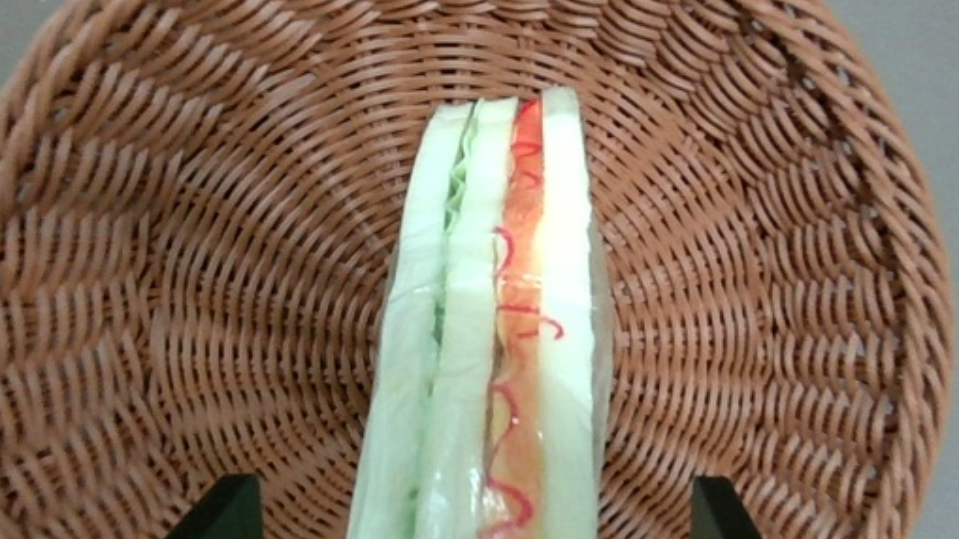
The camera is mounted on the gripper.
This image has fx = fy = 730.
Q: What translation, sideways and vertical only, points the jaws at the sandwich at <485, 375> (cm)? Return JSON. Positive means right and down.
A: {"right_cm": 0.1, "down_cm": -2.7}
